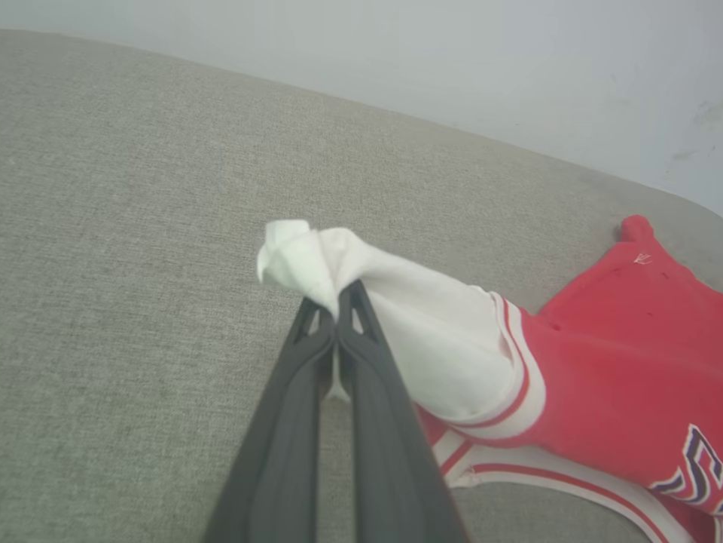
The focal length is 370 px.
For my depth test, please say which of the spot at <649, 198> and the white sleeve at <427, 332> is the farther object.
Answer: the spot at <649, 198>
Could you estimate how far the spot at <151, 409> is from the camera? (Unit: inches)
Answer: 6.0 in
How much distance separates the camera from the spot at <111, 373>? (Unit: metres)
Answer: 0.154 m
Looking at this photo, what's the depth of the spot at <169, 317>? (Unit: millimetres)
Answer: 175 mm
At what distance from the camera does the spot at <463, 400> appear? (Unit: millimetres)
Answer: 124 mm
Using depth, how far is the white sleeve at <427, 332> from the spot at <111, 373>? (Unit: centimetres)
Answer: 13.7 cm
